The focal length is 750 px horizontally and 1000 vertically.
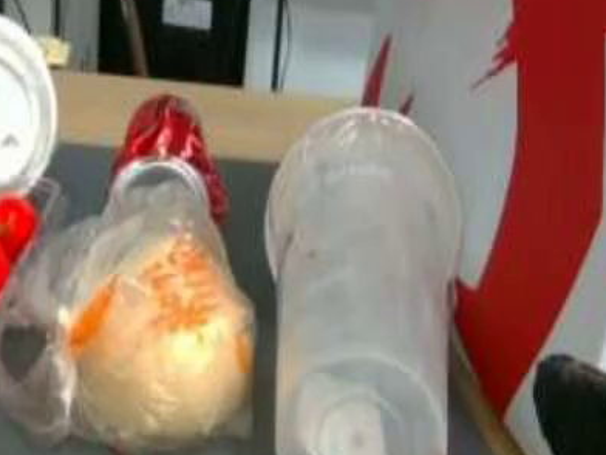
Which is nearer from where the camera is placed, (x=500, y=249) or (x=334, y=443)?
(x=334, y=443)

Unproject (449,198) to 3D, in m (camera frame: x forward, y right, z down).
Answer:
(0.362, 0.064, -0.009)

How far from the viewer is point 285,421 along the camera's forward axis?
273mm

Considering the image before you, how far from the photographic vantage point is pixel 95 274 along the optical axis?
0.945 ft

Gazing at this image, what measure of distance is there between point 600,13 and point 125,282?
7.37 inches

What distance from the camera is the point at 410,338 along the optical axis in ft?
0.910

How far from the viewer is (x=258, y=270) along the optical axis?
45.3 centimetres

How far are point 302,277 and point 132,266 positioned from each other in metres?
0.070

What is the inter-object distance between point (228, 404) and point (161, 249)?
55 millimetres

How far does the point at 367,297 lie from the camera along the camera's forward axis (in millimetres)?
289

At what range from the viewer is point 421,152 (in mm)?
359

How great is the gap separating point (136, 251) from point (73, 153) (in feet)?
1.039

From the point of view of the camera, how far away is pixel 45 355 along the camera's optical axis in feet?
0.933

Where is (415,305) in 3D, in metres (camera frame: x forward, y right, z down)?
(0.298, 0.041, 0.023)

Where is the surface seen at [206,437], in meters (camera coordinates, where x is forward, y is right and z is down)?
(0.302, -0.040, 0.064)

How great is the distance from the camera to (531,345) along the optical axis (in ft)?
1.074

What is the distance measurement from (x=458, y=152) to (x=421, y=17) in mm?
71

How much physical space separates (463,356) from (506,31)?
11.6cm

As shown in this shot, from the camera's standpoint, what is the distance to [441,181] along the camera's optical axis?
1.184 ft
